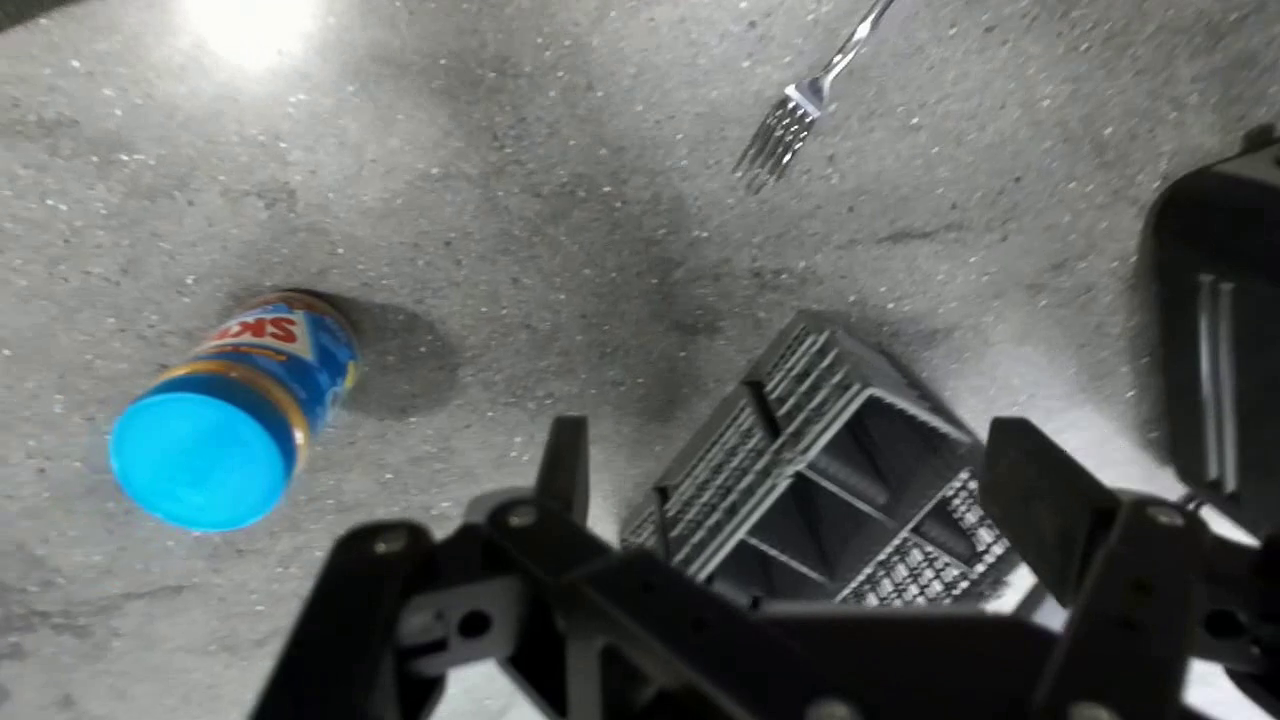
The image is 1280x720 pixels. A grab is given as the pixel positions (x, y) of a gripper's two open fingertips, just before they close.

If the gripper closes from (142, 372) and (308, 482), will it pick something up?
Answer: Yes

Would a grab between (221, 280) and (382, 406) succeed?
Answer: No

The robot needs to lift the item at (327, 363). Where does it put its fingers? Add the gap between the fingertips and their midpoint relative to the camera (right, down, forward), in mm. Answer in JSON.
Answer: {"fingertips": [[137, 372], [312, 482]], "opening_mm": 90, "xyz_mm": [-196, 32, 346]}

